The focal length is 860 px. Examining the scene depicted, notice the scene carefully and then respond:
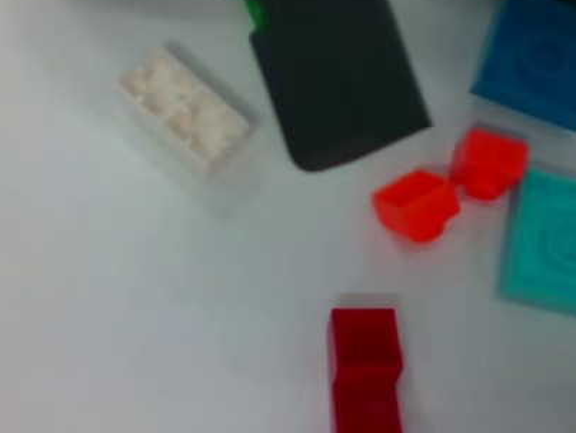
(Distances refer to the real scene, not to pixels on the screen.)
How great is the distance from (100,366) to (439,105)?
0.11 meters

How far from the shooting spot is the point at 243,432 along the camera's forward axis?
20.6 centimetres

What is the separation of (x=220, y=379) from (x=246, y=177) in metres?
0.05

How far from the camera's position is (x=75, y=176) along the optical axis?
0.22 m

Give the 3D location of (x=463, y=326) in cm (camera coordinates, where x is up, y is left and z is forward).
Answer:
(-2.8, -4.4, 21.9)

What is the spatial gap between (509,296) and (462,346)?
0.02 meters

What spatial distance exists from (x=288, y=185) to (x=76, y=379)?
6.9 cm

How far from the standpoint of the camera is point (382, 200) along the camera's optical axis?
0.712 feet

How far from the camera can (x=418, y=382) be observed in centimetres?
21.4

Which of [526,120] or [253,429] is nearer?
[253,429]

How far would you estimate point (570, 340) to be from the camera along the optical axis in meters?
0.22

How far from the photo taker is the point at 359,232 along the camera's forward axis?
22.3 centimetres

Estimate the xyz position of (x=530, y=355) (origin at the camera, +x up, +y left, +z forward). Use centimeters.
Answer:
(-3.5, -6.1, 21.8)

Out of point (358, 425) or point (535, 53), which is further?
point (535, 53)

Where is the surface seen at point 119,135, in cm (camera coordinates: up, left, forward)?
(2.1, 4.3, 22.3)

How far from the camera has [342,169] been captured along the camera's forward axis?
227 mm

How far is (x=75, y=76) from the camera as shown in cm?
22.7

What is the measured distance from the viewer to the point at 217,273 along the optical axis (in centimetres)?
21.6

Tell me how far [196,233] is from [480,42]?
0.10 m
